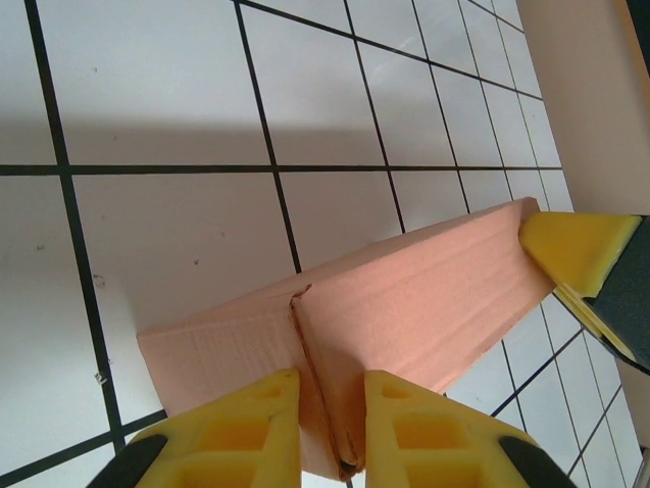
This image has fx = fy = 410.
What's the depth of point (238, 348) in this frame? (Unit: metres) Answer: That's 0.105 metres.
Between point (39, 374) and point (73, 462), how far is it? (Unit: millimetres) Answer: Roughly 33 millimetres in a straight line.
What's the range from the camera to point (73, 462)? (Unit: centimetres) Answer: Maybe 13.5 centimetres.
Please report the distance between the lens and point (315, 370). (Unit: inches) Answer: Roughly 3.4 inches.
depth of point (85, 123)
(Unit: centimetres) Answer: Roughly 16.0 centimetres from the viewpoint.
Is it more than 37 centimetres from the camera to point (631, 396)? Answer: Yes.
